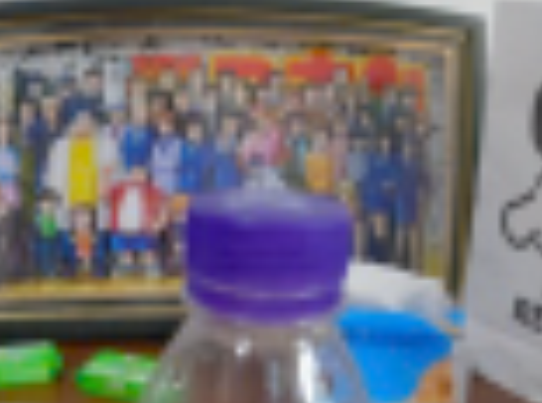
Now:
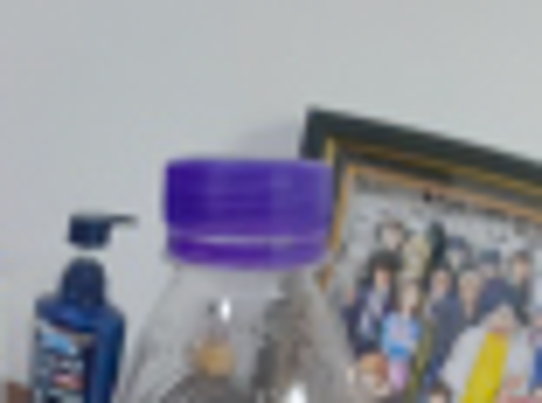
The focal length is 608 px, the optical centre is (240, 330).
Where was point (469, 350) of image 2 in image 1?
[61, 157]
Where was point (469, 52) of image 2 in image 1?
out of view
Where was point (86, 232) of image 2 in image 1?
out of view
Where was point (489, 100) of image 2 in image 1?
out of view
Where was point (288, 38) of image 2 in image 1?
out of view
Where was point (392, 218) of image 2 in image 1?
out of view
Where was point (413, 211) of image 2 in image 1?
out of view
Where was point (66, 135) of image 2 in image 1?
out of view
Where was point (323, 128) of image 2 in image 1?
out of view
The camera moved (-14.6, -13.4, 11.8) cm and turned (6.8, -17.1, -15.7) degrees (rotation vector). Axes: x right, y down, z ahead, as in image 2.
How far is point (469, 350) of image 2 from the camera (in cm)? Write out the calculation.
In image 1: (61, 157)
Lens distortion: too large to triangulate
Depth by eye ~ 47.4 cm
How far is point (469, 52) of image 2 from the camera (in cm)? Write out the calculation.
In image 1: out of view, so can't triangulate
Depth by eye ~ 47.1 cm
